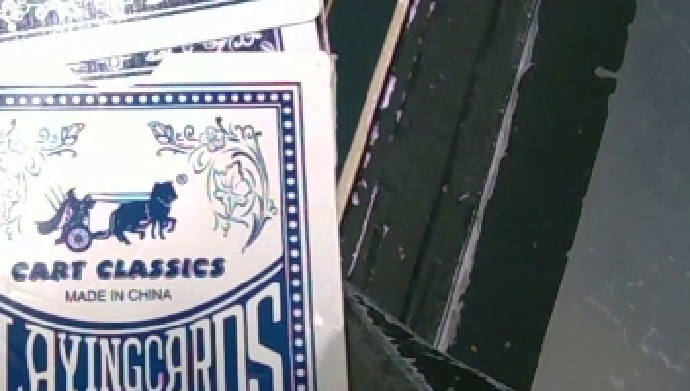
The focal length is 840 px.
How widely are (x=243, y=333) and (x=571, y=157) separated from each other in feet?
1.188

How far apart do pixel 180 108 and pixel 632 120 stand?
1.259 ft

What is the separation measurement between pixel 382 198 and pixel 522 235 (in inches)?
2.82

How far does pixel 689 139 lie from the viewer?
47.0cm

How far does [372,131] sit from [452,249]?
70 millimetres

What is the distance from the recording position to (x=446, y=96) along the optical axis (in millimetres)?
446

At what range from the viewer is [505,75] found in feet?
1.489

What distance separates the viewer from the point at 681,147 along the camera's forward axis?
469 mm

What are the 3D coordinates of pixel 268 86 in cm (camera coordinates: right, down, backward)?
(-1.1, -1.6, -12.3)

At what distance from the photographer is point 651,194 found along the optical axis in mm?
462

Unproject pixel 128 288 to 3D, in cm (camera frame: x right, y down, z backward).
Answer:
(-3.0, 1.3, -11.4)

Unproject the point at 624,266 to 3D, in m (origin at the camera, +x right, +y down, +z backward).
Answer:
(0.134, 0.034, -0.454)

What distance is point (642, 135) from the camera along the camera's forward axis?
46.5 centimetres

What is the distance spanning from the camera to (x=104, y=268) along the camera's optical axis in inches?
4.48

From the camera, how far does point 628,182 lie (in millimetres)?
460

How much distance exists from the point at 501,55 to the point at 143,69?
1.168 ft

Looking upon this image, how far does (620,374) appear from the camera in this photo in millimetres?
447
